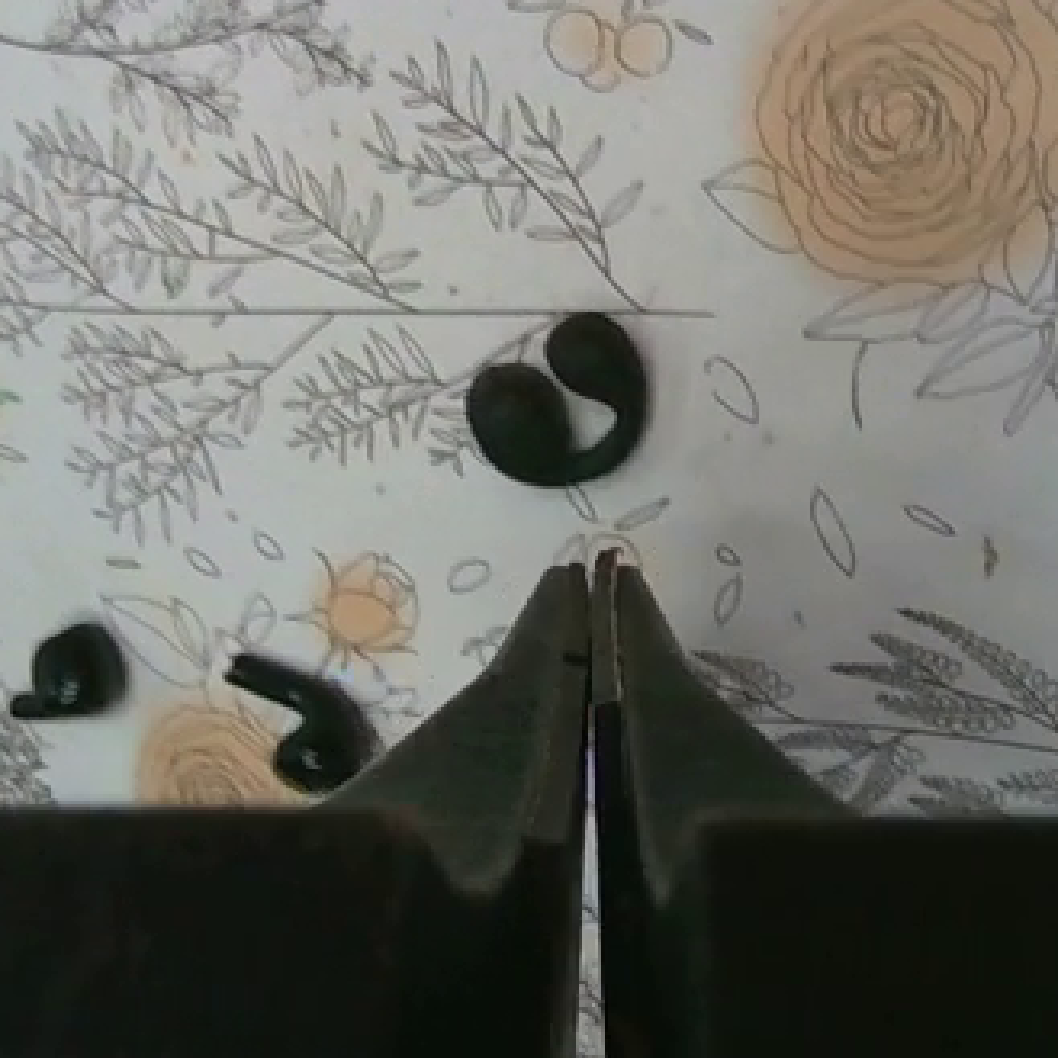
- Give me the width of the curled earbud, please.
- approximately 0.7 inches
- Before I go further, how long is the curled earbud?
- approximately 1.1 inches
